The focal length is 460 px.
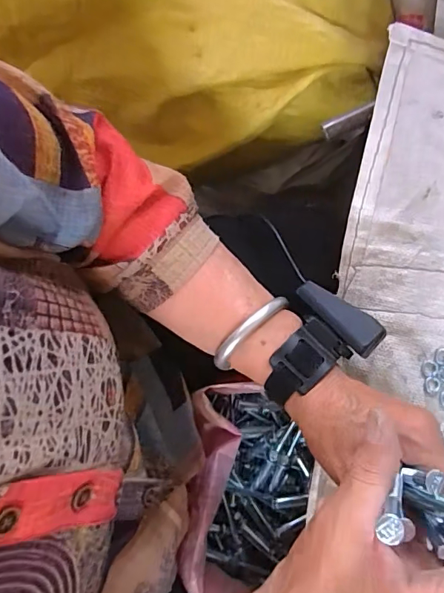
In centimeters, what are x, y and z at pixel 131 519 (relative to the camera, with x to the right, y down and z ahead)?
(-5.6, 15.8, 35.8)

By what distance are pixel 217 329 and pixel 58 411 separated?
0.102 metres

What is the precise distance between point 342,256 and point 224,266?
0.350 feet

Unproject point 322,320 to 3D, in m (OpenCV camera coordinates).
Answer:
(0.079, 0.017, 0.328)

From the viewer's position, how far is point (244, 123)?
0.459 meters

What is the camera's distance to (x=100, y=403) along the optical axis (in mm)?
298

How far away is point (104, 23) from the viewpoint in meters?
0.396

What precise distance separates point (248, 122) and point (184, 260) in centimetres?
21.1

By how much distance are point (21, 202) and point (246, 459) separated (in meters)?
0.362

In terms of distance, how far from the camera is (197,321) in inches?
12.68

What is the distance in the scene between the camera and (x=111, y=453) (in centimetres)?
30.4

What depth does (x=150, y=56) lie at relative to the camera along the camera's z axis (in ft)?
1.358

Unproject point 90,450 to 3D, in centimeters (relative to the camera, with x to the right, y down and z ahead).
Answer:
(-6.7, 8.6, 28.7)

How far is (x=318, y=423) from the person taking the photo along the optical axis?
0.287 metres

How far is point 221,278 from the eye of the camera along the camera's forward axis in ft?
1.056

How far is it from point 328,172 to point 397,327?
0.956 ft

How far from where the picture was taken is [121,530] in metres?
0.353
